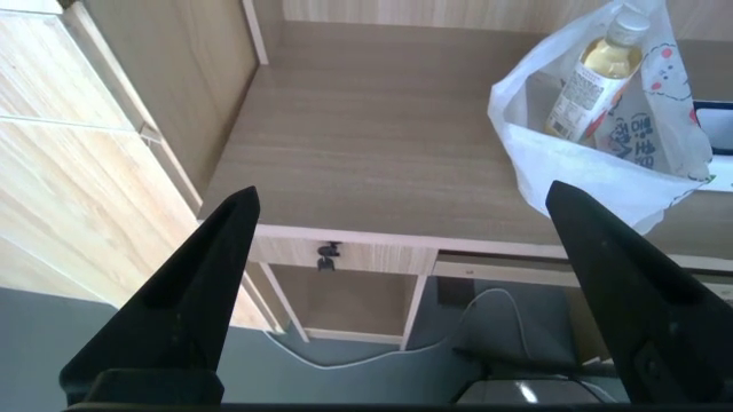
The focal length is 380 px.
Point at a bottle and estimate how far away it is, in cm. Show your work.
Pixel: (607, 66)
Opposite edges: (577, 63), (622, 91)
Size in pixels = √((622 − 577)² + (91 − 63)²) = 53 px
Actual size ≈ 6.3 cm
Depth = focal length × actual size ÷ size in pixels = 380 × 6.3 ÷ 53 = 45.2 cm
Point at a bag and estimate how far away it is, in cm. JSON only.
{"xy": [647, 119], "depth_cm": 51.2}
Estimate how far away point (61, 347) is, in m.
1.130
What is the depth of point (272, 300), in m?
0.940
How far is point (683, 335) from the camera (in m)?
0.074
